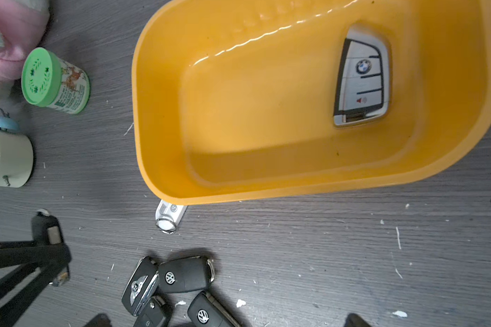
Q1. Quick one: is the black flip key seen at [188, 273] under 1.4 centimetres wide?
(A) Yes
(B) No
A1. B

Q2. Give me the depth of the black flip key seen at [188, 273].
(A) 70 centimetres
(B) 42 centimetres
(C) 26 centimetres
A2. C

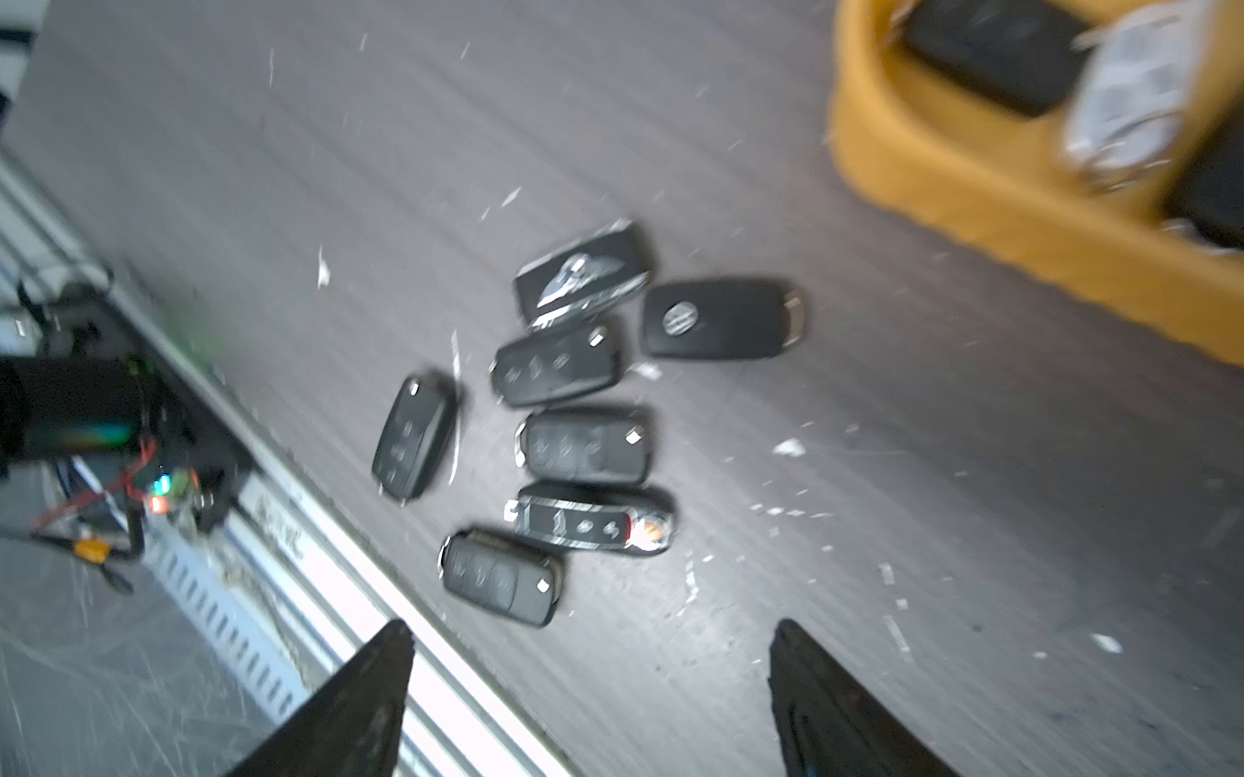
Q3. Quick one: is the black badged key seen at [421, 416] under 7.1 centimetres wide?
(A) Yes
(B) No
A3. A

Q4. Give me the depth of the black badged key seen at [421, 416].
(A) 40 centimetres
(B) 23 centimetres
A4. B

